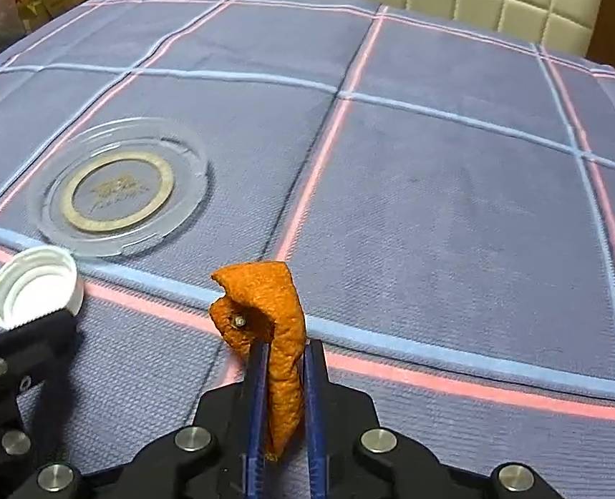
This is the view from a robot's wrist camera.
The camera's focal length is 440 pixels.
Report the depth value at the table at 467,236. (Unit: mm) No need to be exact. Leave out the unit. 185
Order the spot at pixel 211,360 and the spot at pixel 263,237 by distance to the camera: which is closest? spot at pixel 211,360
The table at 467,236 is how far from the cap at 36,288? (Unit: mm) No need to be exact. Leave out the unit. 180
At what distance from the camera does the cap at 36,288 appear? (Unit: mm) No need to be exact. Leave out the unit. 148
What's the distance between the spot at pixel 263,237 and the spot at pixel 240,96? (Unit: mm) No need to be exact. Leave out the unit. 117
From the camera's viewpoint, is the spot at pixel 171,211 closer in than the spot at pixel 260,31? yep
